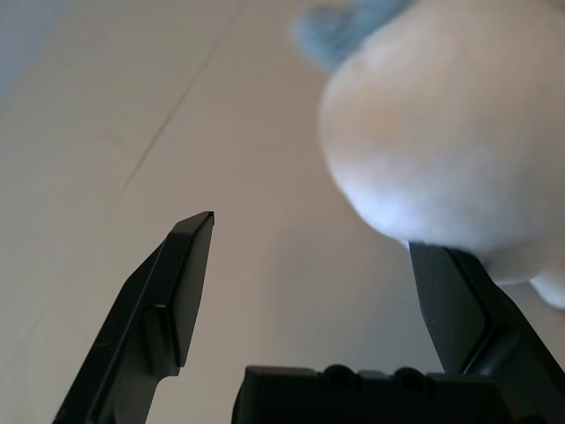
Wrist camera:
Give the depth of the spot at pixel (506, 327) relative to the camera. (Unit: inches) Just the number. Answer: 3.0
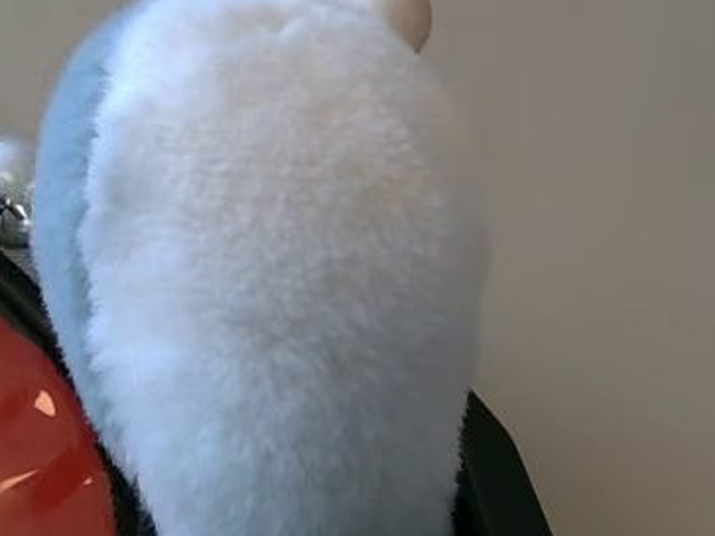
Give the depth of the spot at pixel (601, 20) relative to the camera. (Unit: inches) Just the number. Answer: 8.9
